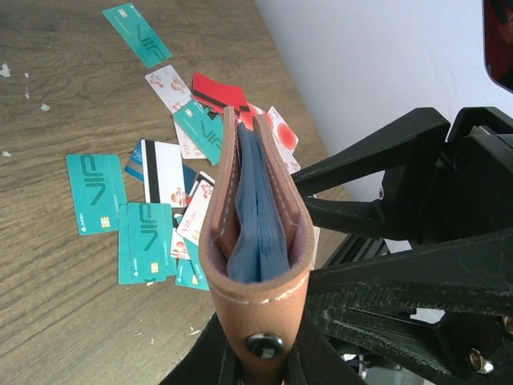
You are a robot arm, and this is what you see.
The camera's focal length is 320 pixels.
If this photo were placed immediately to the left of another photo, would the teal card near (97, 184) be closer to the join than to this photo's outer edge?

no

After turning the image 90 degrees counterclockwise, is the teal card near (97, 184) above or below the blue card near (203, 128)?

below

